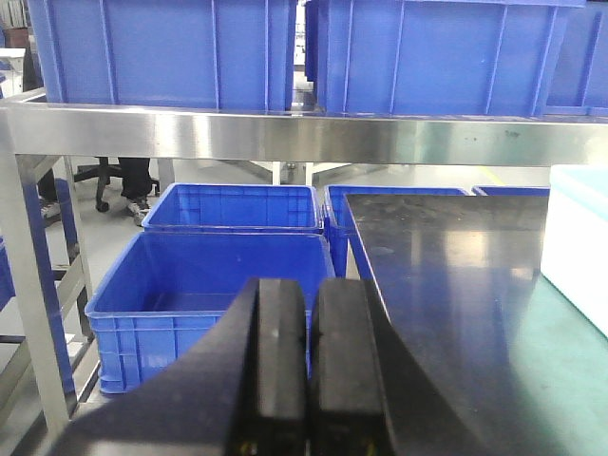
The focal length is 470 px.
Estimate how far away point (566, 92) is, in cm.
67.7
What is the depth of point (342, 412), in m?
0.075
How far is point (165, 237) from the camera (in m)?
1.014
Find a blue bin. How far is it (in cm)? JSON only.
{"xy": [220, 54], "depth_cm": 59.6}
